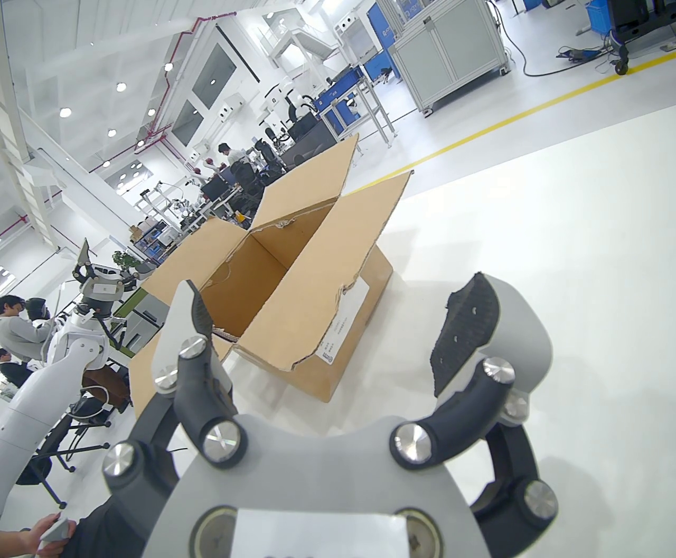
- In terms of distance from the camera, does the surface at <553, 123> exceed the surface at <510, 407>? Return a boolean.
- true
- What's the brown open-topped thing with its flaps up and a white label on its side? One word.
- Box
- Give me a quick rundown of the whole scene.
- A grey two-fingered gripper is reaching over a white surface toward an open cardboard carton. Behind it is a bright lab or workshop with desks, chairs, equipment and a few people. A white robot arm is on the left, and the view is tilted.
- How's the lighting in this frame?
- Bright and mostly even
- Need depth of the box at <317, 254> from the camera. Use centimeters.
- The depth is 28.2 cm.
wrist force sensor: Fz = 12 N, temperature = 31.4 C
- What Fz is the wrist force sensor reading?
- 12 N
